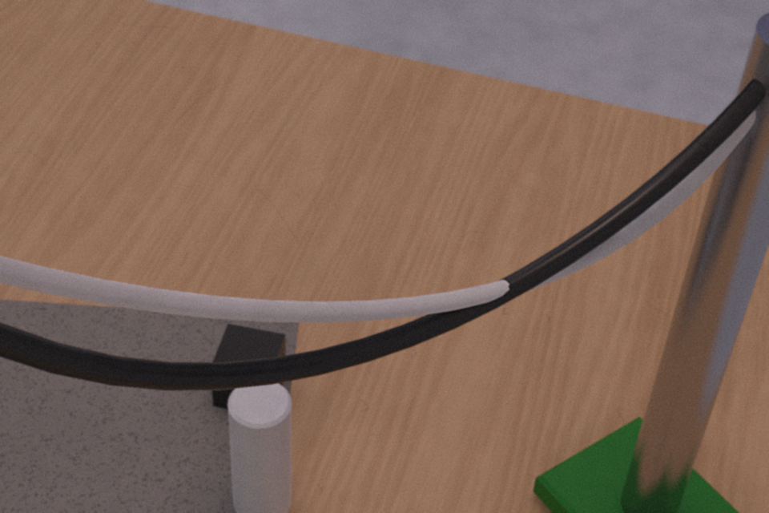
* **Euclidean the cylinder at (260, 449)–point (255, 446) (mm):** 3
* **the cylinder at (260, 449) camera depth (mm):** 576
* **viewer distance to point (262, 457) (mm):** 580
